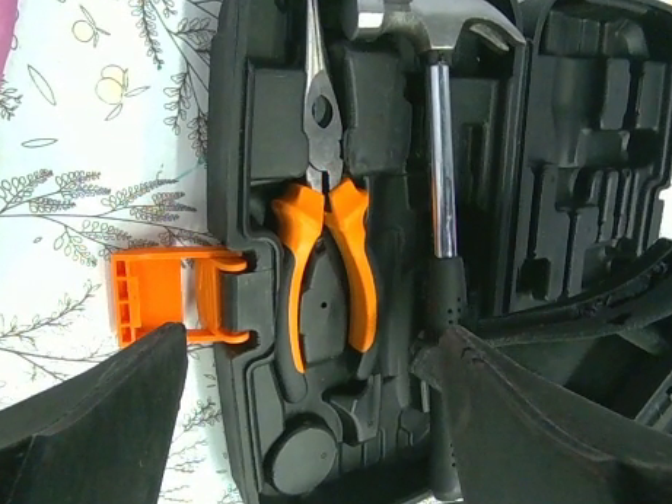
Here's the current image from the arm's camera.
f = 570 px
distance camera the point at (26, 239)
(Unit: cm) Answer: 19.1 cm
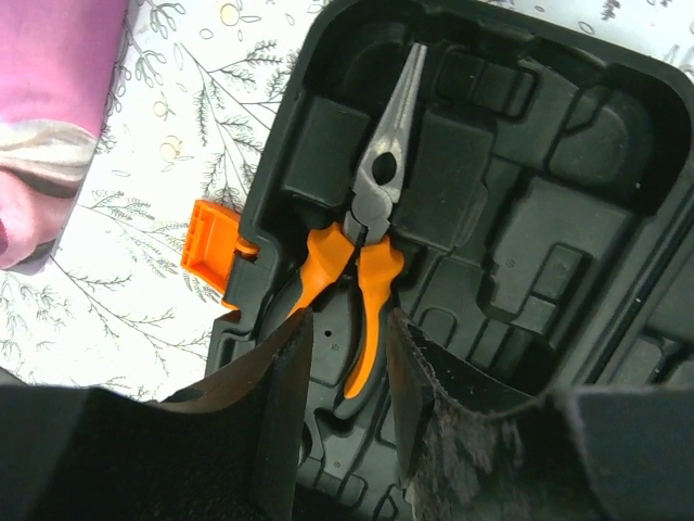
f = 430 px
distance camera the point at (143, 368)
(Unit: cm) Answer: 24.5 cm
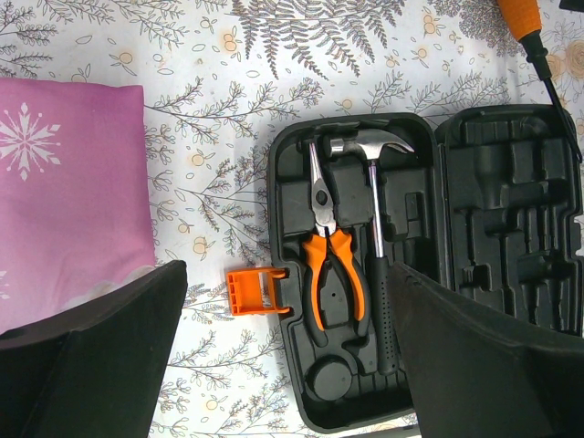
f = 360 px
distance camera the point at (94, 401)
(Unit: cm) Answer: 8.0 cm
